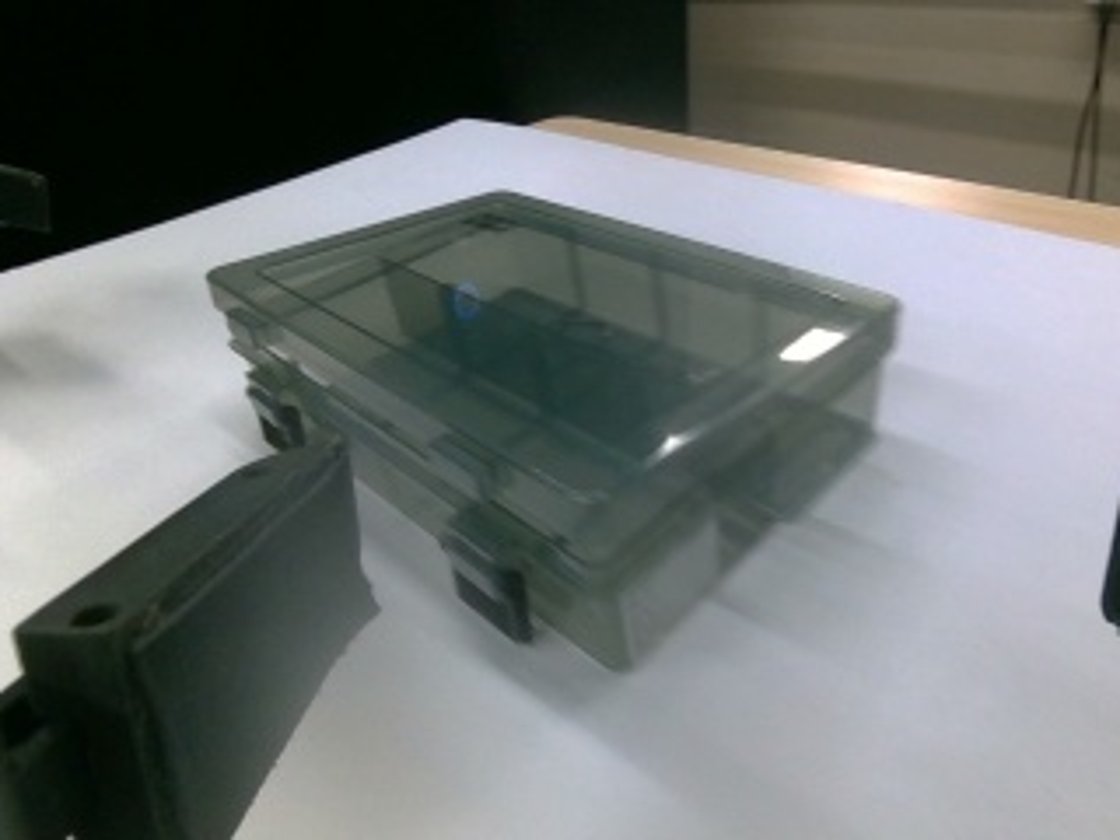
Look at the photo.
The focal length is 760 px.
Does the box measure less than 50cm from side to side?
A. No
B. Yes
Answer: B.
